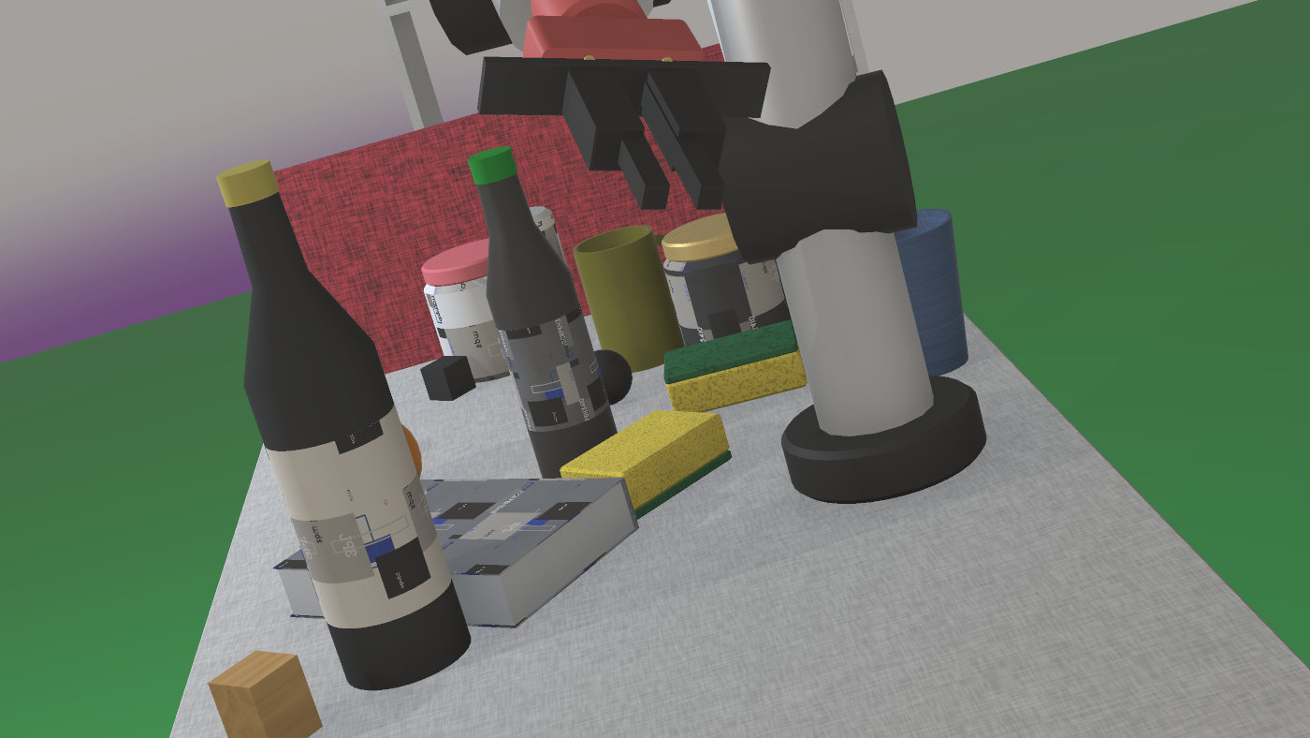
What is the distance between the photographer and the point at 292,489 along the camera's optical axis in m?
1.099

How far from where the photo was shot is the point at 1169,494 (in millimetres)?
2907

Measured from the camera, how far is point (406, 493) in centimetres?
111.2

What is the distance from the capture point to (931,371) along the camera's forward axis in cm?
137.3

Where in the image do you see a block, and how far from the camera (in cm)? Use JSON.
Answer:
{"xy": [266, 698], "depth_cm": 107.2}

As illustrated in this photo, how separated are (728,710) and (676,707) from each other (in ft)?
0.103

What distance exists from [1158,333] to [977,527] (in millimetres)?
2550

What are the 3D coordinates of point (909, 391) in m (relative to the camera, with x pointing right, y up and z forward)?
(0.154, -0.014, 1.202)

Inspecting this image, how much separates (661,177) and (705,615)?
401 millimetres

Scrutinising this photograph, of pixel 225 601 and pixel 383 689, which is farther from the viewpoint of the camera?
pixel 225 601

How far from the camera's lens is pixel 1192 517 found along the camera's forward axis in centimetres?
281.2

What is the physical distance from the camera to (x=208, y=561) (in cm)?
378.9

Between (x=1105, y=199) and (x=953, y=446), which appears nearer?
(x=953, y=446)

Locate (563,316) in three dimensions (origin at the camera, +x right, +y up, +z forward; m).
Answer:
(-0.062, 0.036, 1.341)

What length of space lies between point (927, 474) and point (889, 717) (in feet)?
0.889

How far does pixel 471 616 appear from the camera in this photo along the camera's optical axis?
1.179 metres

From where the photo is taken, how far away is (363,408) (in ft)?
3.570

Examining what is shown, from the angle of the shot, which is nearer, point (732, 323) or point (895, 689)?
point (895, 689)
